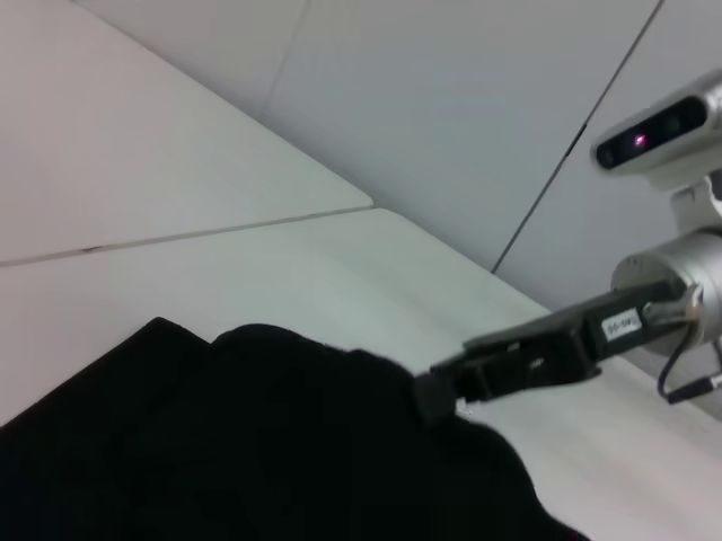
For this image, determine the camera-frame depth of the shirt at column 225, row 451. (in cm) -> approximately 32.9 centimeters
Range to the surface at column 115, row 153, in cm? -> approximately 60.4 centimeters
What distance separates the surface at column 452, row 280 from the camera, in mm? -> approximately 744 millimeters
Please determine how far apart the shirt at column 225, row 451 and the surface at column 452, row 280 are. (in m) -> approximately 0.455 meters
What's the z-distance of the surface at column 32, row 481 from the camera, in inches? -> approximately 10.8 inches
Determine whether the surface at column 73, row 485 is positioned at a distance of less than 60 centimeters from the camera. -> yes
